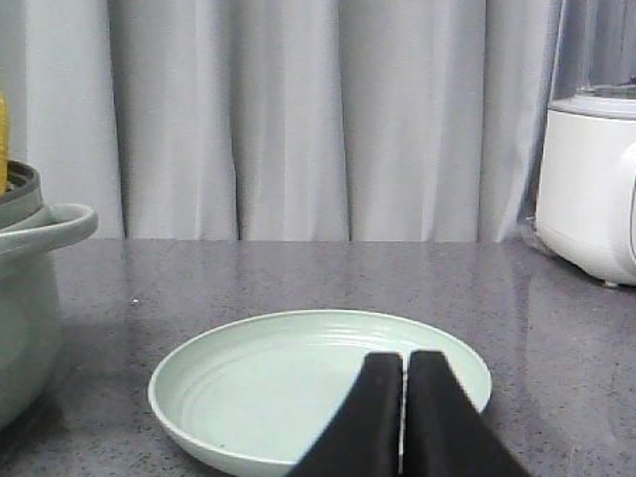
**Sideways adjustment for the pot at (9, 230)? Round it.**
8 inches left

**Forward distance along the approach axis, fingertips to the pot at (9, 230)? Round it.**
9 inches

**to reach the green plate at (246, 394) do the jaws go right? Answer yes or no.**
no

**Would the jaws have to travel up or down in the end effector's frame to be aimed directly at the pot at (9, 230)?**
down

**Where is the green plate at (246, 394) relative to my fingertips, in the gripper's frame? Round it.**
4 inches left, then 7 inches down, then 10 inches forward

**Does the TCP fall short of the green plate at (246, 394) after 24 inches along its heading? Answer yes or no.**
no

